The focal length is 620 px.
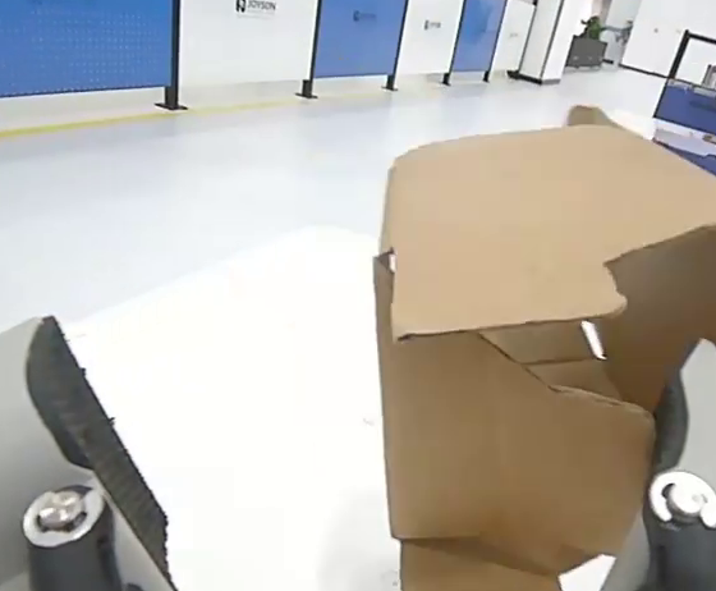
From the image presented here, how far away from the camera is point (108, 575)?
2.94 inches

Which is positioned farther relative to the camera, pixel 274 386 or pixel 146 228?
pixel 146 228

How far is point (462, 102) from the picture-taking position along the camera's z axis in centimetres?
545.3

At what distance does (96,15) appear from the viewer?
9.882 ft

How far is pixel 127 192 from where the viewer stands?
2.533 m

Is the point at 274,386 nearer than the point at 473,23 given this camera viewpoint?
Yes

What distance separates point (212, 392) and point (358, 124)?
4.049 metres

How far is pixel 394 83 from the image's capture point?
18.077 ft

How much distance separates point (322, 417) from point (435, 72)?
5.686 m

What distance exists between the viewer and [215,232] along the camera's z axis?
2.340 metres

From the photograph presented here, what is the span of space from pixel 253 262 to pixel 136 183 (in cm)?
219.7

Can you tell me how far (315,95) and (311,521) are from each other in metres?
4.693

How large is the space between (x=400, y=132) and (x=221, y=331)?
12.936 feet

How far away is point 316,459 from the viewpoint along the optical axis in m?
0.386

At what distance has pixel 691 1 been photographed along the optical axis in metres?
5.881

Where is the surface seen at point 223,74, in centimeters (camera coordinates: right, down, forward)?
(-83.7, -137.2, 398.1)

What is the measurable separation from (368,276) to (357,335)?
0.370ft

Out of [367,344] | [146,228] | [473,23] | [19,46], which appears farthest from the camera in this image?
[473,23]

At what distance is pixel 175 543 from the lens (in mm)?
316

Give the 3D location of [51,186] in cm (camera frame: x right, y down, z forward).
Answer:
(-116.2, -41.3, 244.2)

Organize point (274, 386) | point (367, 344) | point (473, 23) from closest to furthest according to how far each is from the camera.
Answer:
point (274, 386) → point (367, 344) → point (473, 23)

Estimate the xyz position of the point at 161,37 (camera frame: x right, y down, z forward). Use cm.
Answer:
(-102.8, -135.1, 337.6)
